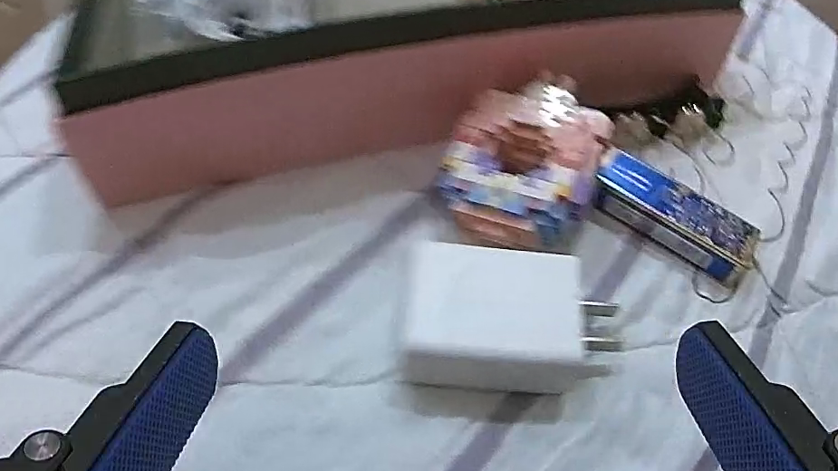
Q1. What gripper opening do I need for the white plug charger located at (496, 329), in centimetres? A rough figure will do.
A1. I'd put it at 4 centimetres.

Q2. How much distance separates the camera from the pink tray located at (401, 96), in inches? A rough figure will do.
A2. Looks like 8 inches.

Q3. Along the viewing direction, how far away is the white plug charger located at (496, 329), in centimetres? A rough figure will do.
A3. Roughly 14 centimetres.

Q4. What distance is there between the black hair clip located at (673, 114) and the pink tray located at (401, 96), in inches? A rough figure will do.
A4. Somewhere around 5 inches.

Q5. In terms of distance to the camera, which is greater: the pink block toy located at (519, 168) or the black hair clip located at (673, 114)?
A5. The black hair clip, I'd say.

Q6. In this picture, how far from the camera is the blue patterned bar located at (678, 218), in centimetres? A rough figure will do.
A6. 18 centimetres from the camera.

